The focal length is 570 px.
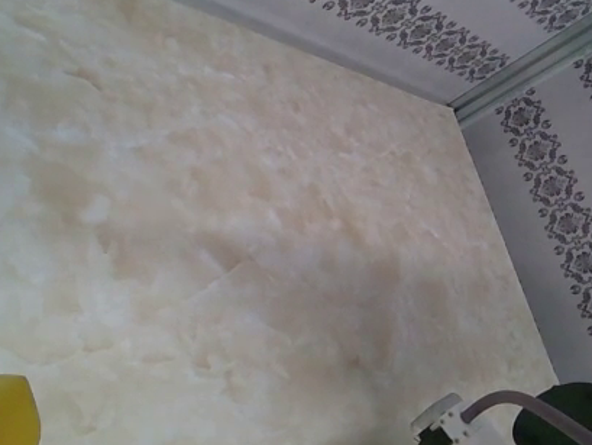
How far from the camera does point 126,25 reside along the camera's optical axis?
1.521ft

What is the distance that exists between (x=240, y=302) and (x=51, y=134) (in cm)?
17.6

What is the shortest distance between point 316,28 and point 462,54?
248 millimetres

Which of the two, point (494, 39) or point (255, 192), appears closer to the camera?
point (255, 192)

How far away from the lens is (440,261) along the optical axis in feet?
2.14

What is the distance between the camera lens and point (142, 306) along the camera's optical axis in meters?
0.37

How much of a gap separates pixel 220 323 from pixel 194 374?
0.04 m

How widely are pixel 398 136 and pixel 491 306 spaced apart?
23.7 centimetres

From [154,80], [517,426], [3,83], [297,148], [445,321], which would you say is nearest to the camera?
[517,426]

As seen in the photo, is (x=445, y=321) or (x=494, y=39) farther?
(x=494, y=39)

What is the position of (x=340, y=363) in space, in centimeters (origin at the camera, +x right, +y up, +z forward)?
(3.7, -11.5, 47.3)

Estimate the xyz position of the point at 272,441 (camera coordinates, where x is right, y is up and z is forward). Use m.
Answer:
(-0.016, -0.150, 0.397)

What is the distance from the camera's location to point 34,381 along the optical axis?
31.0 cm

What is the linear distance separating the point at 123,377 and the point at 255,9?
1.369 feet

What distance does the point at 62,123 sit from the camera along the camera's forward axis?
15.22 inches

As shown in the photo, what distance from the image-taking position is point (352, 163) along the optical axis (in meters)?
0.61

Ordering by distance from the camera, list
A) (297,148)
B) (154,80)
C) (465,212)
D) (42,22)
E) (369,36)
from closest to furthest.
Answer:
1. (42,22)
2. (154,80)
3. (297,148)
4. (369,36)
5. (465,212)

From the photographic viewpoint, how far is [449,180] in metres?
0.76

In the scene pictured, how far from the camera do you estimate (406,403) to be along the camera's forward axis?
50.9 cm

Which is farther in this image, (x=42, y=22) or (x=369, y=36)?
(x=369, y=36)

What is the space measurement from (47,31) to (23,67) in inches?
1.64

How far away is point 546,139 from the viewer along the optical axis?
32.66 inches

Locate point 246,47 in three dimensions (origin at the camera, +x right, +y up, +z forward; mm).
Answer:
(-49, 175, 565)
